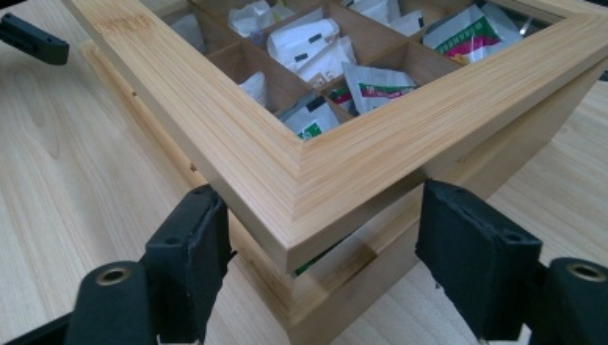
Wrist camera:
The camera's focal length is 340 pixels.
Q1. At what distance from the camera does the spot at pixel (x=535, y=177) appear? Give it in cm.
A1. 22.5 cm

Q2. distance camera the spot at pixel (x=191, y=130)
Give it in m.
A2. 0.092 m

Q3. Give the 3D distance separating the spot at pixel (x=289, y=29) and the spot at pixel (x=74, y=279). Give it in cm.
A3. 20.3 cm

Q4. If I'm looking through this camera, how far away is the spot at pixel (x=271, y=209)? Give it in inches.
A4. 3.0 in

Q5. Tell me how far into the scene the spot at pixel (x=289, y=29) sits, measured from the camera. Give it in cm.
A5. 22.1 cm

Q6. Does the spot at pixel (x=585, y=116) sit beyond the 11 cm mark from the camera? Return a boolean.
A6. true

